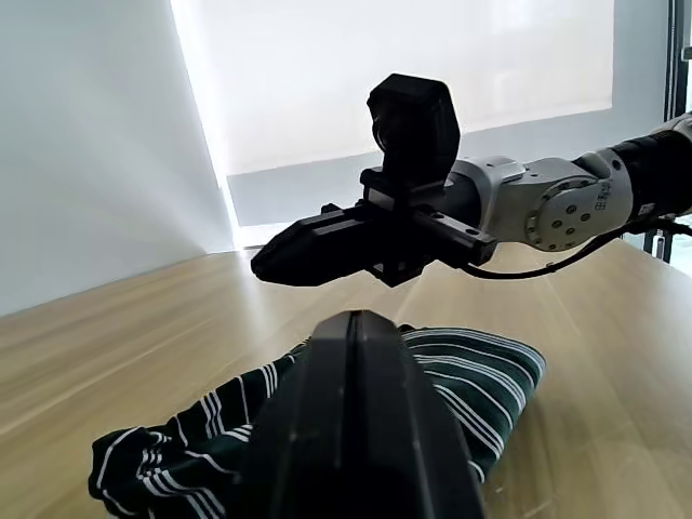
Tell me how far it is between the spot at 502,101 and the pale wall @ 96,141. I need it in millimetres. Answer in a sentence.
The estimated distance from the pale wall @ 96,141 to the spot at 502,101 is 837 mm.

Find the real distance, not the image one, between the spot at 136,422 and the spot at 43,48. I need it in millimetres. Answer in a sentence.
The distance separating the spot at 136,422 and the spot at 43,48 is roughly 755 mm.

Compare the depth of the spot at 428,280 and the spot at 502,101; which is closer to the camera? Answer in a sentence.
The spot at 428,280 and the spot at 502,101 differ in depth, and the closer of them is the spot at 428,280.

The spot at 43,48 and the spot at 221,245: which of them is farther from the lens? Answer in a sentence.
As for the spot at 43,48 and the spot at 221,245, the farther away is the spot at 221,245.

For the spot at 537,495 and the pale wall @ 96,141, which is farther from the camera? Answer in a sentence.
Depth comparison of the spot at 537,495 and the pale wall @ 96,141: the farther is the pale wall @ 96,141.

Let me check the distance from the spot at 477,74 to the spot at 221,245. I need it in millimetres. Answer in a sentence.
Measured in 3D, the distance from the spot at 477,74 to the spot at 221,245 is 758 mm.

Assess if the spot at 136,422 is at a larger distance from the camera than the spot at 477,74. Answer yes or no.
No

